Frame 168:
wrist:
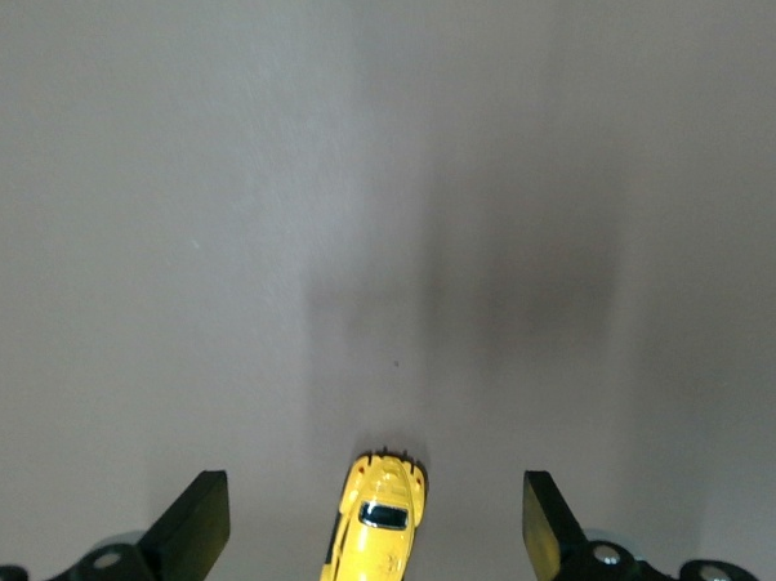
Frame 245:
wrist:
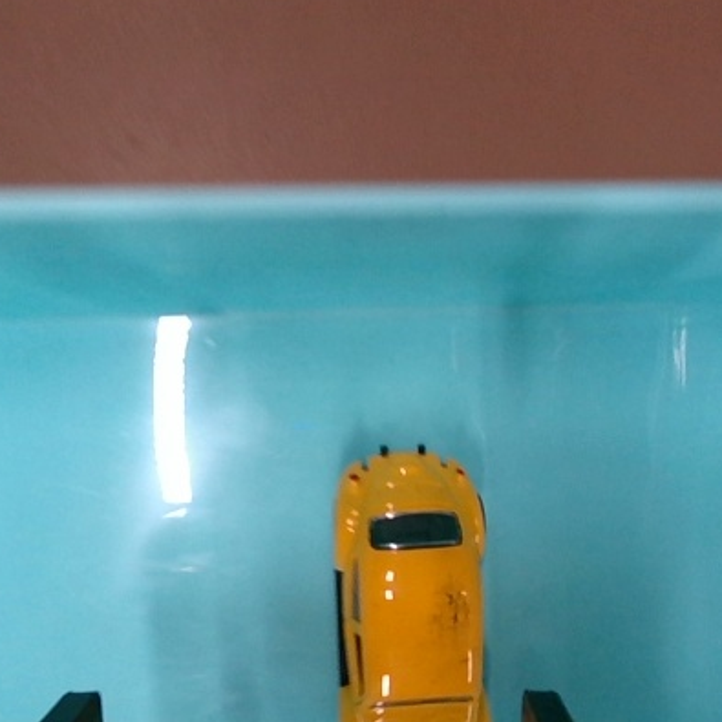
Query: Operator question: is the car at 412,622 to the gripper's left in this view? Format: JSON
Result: {"answer": false}
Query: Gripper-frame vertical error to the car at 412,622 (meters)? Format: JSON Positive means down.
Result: {"down_m": -0.010}
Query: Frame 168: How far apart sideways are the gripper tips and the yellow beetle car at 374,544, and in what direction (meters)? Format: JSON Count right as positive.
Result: {"right_m": -0.008}
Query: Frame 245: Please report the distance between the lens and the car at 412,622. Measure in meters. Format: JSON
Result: {"answer_m": 0.191}
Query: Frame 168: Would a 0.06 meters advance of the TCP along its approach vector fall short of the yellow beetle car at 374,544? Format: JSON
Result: {"answer": true}
